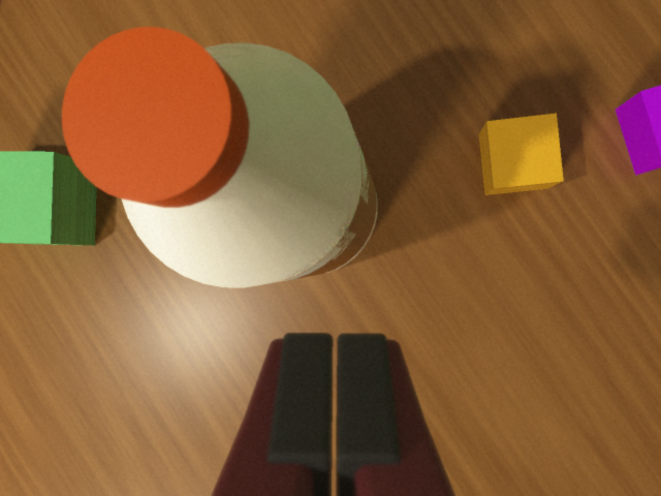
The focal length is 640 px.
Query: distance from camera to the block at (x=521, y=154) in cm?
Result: 26.3
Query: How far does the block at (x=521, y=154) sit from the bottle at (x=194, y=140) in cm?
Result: 18.7
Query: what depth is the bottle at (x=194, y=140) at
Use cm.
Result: 10.8
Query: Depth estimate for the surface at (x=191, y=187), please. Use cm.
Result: 10.8
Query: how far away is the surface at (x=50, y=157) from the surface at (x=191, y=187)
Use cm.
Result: 19.5
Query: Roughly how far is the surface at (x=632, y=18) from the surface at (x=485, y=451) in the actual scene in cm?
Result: 20.7
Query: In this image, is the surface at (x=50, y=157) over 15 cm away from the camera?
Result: yes
